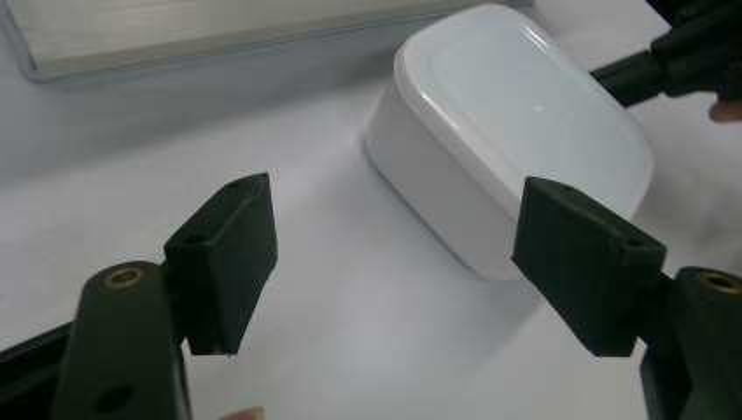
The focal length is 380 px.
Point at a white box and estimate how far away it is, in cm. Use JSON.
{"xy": [496, 114], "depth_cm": 16.5}
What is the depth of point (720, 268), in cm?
28.2
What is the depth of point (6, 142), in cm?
14.9
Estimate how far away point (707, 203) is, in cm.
31.6
